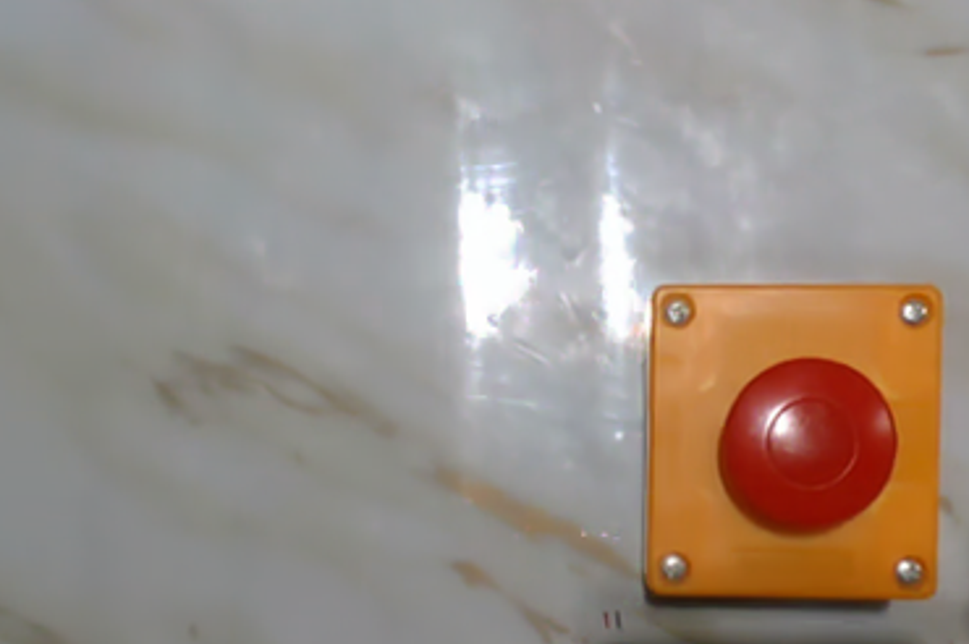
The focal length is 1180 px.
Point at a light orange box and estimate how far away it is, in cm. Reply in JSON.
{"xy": [797, 441], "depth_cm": 27.9}
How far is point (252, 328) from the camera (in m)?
0.366
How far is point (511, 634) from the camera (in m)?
0.366
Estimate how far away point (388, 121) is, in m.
0.364
